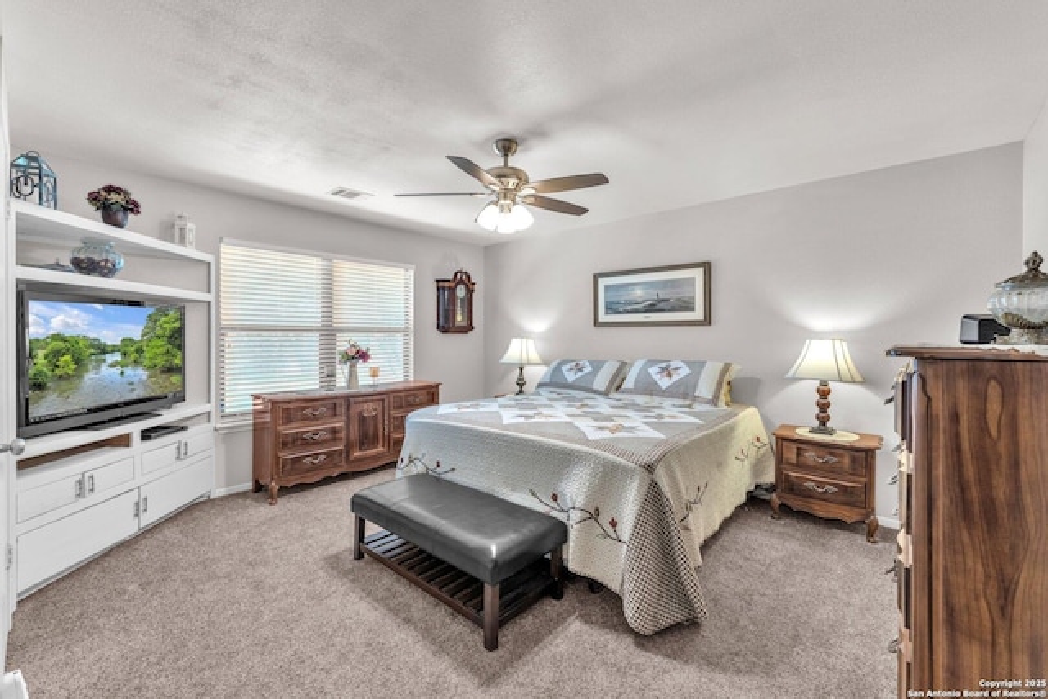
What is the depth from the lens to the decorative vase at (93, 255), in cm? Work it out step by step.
Opposite edges: (69, 260), (124, 260)
True size parallel to the image plane: about 32.5 cm
Size in pixels = 124 - 69 = 55 px
Focal length: about 440 px
Depth = focal length * true size / size in pixels = 440 * 32.5 / 55 = 260.0 cm
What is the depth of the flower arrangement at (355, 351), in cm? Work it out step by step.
Opposite edges: (338, 352), (370, 352)
True size parallel to the image plane: about 29.5 cm
Size in pixels = 370 - 338 = 32 px
Depth = focal length * true size / size in pixels = 440 * 29.5 / 32 = 405.6 cm
